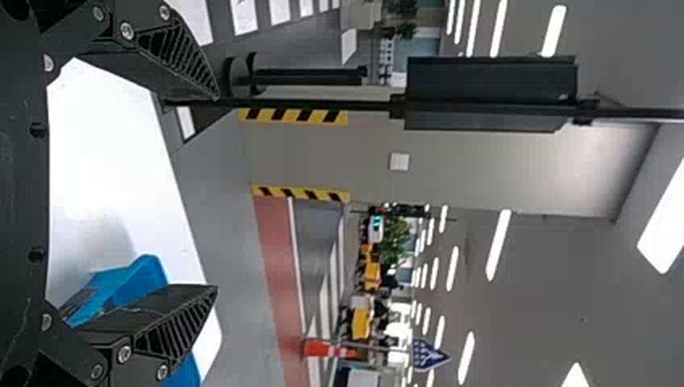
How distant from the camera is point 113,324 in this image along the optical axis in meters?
0.152

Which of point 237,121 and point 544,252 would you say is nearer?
point 237,121

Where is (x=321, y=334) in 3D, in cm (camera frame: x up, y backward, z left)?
(-270.9, -661.3, 39.0)

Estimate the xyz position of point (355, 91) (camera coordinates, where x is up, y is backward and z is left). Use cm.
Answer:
(82.4, -283.9, -10.8)

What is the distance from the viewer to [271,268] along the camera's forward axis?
3595mm

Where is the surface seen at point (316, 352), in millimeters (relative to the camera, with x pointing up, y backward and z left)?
(-2440, -5291, 386)

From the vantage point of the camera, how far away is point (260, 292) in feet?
10.969

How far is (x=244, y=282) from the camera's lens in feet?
9.694

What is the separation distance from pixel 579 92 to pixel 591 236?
4.213 feet

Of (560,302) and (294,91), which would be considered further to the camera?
(560,302)

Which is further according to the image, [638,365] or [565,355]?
[565,355]

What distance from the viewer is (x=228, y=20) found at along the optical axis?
2250 millimetres

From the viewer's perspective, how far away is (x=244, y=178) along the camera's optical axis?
8.926 ft

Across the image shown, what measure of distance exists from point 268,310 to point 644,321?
3.035m

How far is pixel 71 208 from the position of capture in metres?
0.438

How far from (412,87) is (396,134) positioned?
0.856 m

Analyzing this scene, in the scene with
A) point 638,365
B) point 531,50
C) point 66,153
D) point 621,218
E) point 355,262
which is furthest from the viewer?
point 355,262

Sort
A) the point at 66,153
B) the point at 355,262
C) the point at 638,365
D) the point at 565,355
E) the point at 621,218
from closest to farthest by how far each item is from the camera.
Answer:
the point at 66,153
the point at 638,365
the point at 621,218
the point at 565,355
the point at 355,262

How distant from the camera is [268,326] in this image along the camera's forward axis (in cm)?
364.0

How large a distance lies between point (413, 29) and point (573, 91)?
11.499 metres

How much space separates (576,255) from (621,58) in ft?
5.214

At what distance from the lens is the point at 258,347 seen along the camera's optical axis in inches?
134.46

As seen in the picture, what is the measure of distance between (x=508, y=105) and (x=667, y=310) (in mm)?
1657
